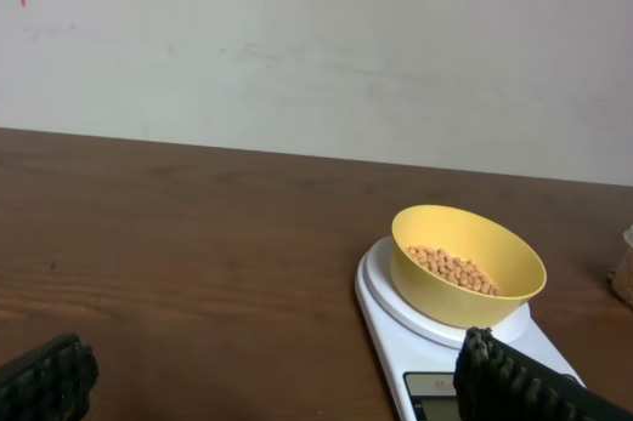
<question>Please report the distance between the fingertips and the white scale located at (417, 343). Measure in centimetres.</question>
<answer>23.5 centimeters away.</answer>
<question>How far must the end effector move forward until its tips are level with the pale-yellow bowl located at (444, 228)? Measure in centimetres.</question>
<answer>25.4 centimeters in the pointing direction.</answer>
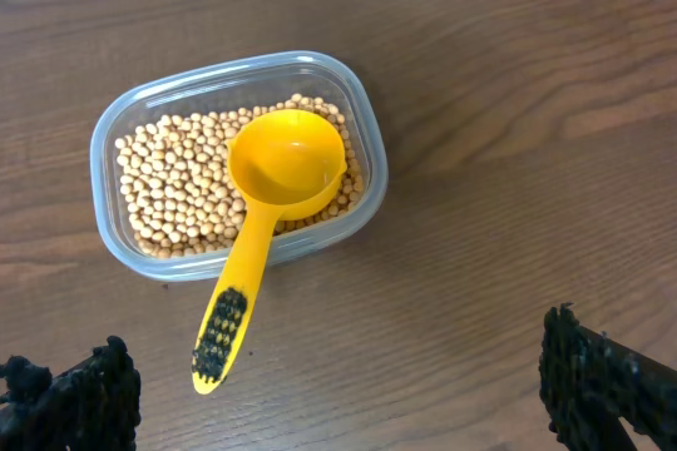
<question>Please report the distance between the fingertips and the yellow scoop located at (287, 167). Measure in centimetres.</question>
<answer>16.6 centimeters away.</answer>
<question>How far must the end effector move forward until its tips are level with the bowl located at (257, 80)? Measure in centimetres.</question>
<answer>18.8 centimeters in the pointing direction.</answer>
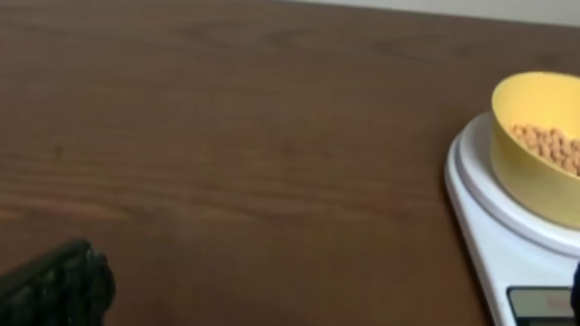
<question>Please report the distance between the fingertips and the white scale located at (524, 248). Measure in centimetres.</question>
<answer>23.5 centimeters away.</answer>
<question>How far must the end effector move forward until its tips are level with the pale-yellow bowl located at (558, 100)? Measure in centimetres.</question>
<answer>25.5 centimeters in the pointing direction.</answer>
